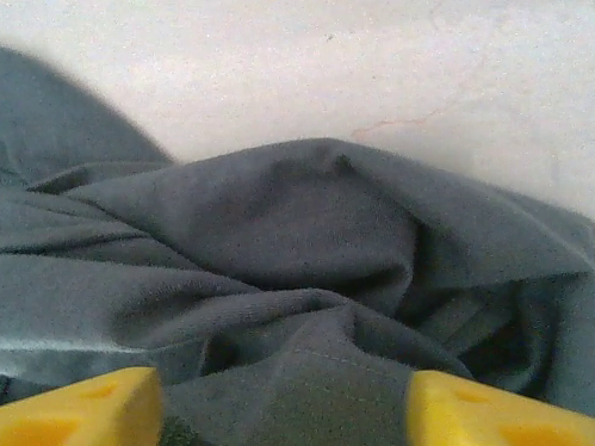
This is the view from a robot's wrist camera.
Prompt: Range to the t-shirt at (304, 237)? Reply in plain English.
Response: From where the picture was taken, the t-shirt at (304, 237) is about 14.4 cm away.

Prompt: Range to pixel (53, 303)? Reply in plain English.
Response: From where the picture was taken, pixel (53, 303) is about 11.0 cm away.

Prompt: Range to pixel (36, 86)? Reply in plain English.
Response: From where the picture was taken, pixel (36, 86) is about 18.2 cm away.

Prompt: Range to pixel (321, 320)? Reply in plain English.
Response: From where the picture was taken, pixel (321, 320) is about 11.4 cm away.

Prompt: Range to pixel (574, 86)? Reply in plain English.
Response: From where the picture was taken, pixel (574, 86) is about 14.5 cm away.

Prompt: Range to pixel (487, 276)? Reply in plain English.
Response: From where the picture was taken, pixel (487, 276) is about 12.3 cm away.

